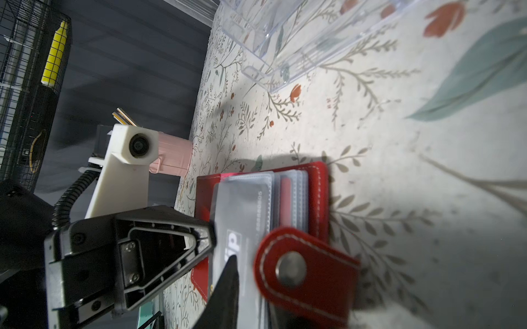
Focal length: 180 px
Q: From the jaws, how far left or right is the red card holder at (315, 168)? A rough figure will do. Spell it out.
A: twenty-seven millimetres right
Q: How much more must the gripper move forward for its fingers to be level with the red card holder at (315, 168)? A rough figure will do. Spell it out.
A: thirteen millimetres
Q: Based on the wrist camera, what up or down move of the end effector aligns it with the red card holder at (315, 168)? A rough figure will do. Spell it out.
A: forty-seven millimetres up
